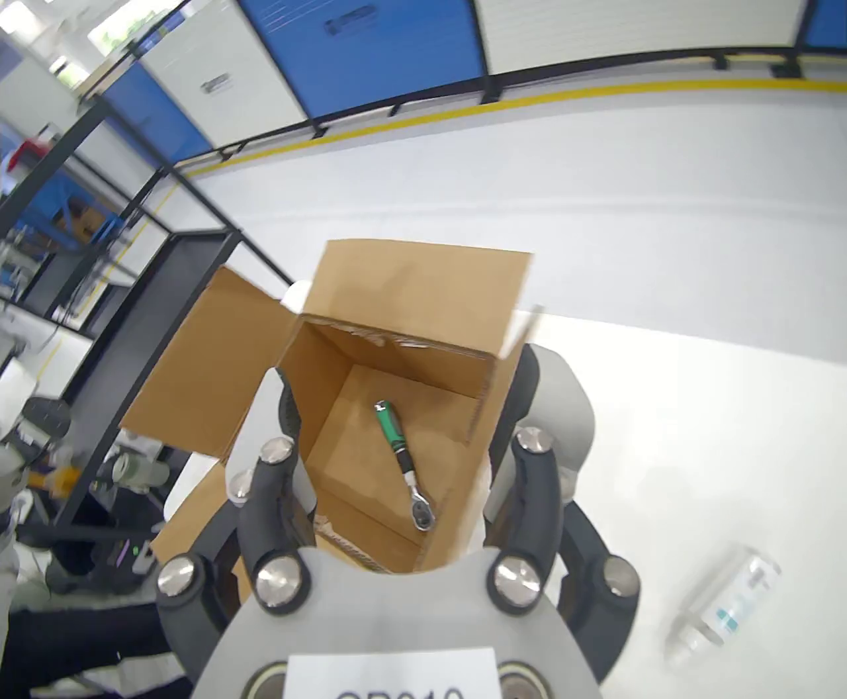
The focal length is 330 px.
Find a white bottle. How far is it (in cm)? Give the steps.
Location: (716, 615)
Opposite edges: (698, 593), (739, 627)
Apparent size = sqrt((739 - 698)^2 + (627 - 593)^2) = 53 px
Real size: about 4.6 cm
Distance from the camera = focal length * real size / apparent size = 330 * 4.6 / 53 = 28.6 cm
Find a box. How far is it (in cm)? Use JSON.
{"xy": [413, 326], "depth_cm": 37.5}
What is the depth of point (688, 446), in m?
0.360
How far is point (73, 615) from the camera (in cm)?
65.1
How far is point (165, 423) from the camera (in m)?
0.382
